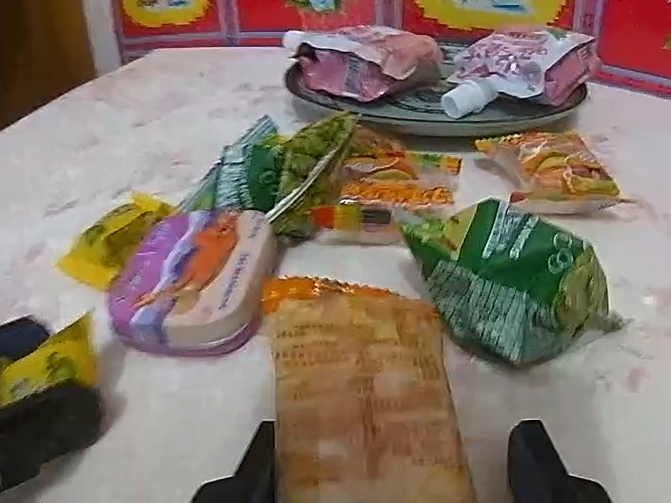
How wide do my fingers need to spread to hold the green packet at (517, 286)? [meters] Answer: 0.043 m
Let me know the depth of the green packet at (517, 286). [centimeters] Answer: 12.9 cm
